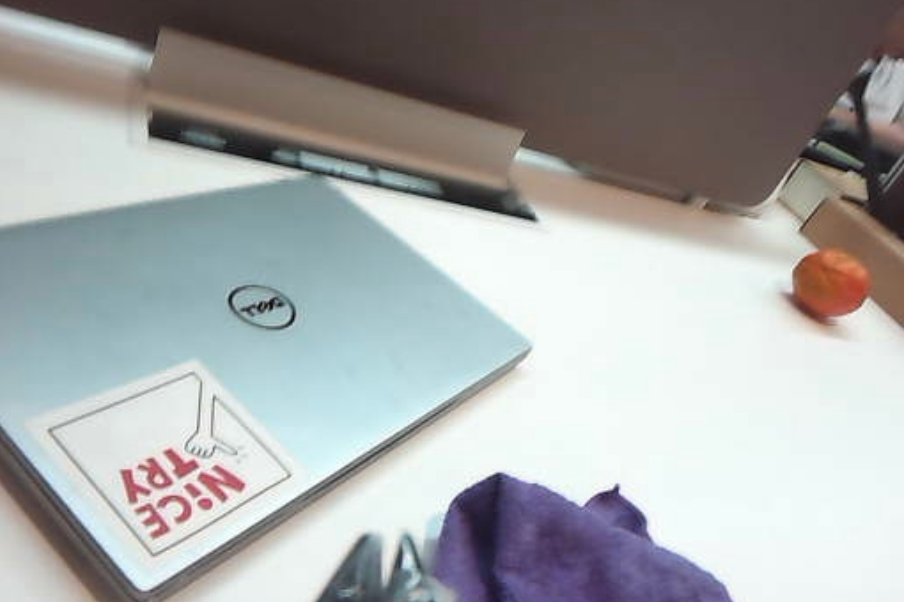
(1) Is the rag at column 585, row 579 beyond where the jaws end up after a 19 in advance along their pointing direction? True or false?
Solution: false
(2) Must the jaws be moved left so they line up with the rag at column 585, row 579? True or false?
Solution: false
